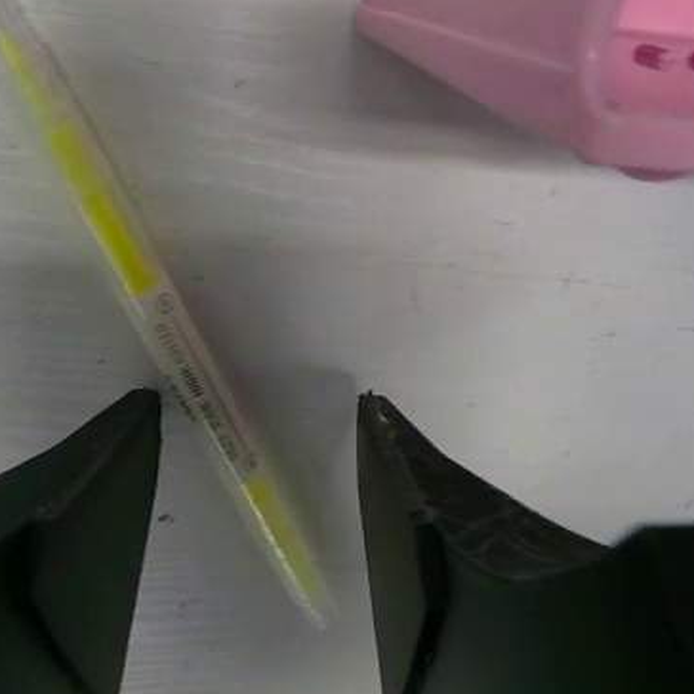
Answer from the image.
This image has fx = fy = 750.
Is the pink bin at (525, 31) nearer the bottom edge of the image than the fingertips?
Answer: No.
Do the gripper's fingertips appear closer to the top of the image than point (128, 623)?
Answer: Yes.
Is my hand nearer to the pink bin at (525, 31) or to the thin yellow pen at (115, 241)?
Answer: Closest is the thin yellow pen.
